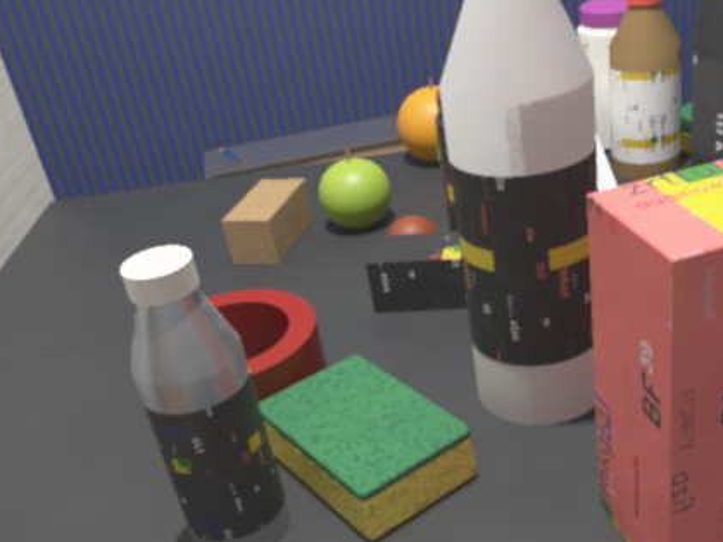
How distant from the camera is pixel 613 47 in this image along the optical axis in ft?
2.436

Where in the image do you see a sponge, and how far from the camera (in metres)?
(368, 444), 0.461 metres

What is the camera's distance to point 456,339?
1.952 ft

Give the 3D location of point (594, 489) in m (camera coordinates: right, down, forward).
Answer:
(0.118, 0.111, 0.446)

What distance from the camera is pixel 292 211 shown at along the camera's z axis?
0.765 metres

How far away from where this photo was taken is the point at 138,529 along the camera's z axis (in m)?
0.483

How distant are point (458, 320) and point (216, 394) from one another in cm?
24.8

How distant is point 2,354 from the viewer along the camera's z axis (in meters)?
0.682

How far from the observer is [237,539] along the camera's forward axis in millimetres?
440

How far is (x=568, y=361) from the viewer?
48.2cm

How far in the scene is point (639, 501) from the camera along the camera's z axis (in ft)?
1.256

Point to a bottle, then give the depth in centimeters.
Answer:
(520, 149), 42.6 centimeters

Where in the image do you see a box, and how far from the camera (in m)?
(268, 221), 0.723 m

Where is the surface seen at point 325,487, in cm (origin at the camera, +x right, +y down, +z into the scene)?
(-1.9, 11.2, 46.5)
